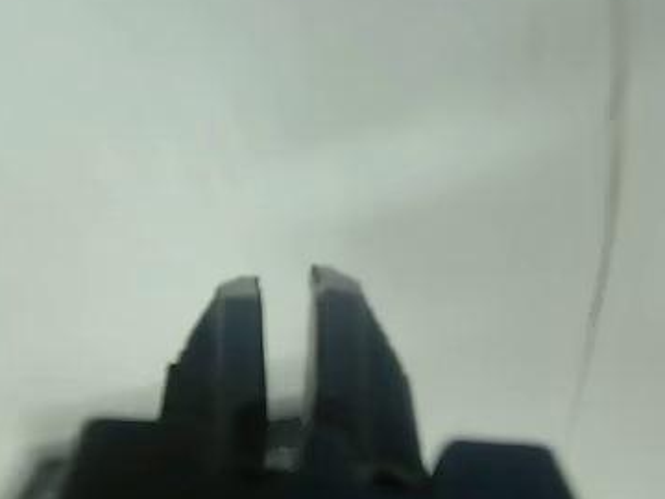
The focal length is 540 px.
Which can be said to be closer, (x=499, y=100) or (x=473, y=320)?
(x=499, y=100)

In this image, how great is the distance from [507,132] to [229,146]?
7.0 centimetres

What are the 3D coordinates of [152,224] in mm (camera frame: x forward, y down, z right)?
(150, -7, -50)

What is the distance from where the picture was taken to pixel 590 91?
14.3 centimetres

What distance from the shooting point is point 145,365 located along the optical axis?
167 mm

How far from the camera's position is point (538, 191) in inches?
5.99

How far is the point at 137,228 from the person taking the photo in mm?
151

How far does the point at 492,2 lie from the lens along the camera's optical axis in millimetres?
135

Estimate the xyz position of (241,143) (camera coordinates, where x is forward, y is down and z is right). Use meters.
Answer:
(0.144, -0.027, -0.024)

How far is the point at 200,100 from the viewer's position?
13.9 centimetres

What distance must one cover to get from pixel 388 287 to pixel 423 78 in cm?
5.6

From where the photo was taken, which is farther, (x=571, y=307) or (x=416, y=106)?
(x=571, y=307)

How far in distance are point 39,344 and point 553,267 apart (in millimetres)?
156

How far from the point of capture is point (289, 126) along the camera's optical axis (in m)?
0.14

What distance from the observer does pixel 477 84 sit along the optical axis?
5.58 inches

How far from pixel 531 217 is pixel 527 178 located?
1.1 cm

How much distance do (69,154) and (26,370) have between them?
0.07 m

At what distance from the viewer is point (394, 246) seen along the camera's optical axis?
0.513 ft

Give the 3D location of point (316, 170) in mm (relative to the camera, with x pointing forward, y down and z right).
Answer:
(148, -20, -4)

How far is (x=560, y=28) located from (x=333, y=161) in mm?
59

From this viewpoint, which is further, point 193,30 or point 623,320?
point 623,320
